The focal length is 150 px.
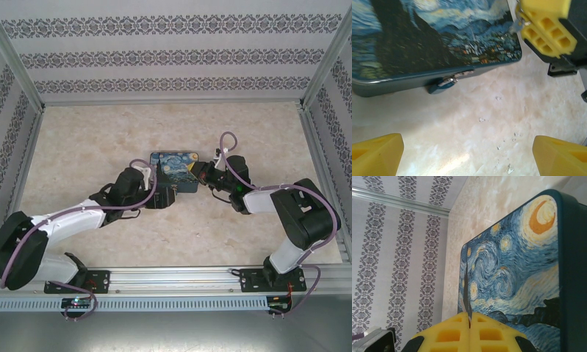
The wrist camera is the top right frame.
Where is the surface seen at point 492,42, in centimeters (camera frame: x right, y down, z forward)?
(2.6, -4.7, 14.6)

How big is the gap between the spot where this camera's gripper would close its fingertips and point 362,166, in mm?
56

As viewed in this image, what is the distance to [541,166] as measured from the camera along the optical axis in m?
0.085

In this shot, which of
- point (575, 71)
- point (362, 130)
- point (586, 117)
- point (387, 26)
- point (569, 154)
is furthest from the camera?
point (586, 117)

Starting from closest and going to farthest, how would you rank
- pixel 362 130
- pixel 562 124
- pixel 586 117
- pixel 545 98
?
pixel 362 130
pixel 545 98
pixel 562 124
pixel 586 117

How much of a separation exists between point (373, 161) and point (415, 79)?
0.175 feet

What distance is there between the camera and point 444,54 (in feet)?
0.365

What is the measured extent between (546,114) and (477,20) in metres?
0.281

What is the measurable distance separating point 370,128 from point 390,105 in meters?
0.027

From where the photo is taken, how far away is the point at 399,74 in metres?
0.090

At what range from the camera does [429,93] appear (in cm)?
17.6

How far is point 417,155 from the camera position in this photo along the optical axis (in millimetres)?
156

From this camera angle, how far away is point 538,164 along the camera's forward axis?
0.290 ft

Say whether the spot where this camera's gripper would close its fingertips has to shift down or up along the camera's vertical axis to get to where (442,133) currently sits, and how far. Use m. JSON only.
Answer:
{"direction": "down", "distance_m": 0.021}

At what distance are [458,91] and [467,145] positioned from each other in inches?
2.91

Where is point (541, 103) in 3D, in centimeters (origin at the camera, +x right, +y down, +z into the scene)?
(16.6, 3.2, 32.1)

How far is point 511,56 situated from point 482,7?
6.0cm

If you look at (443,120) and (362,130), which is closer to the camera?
(362,130)

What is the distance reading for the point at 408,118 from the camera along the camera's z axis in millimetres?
158

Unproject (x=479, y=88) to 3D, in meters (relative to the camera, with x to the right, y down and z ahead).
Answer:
(0.019, -0.001, 0.224)

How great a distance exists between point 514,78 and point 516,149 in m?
0.130

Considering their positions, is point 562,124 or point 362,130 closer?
point 362,130

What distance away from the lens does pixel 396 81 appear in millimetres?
91

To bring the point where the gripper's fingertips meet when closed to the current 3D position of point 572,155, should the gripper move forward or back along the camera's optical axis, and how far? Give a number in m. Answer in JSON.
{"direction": "back", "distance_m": 0.027}

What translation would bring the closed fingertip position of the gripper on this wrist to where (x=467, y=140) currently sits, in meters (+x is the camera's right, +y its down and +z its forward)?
(0.000, 0.035, 0.101)

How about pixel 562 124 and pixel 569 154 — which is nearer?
pixel 569 154

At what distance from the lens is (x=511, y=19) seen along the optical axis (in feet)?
0.575
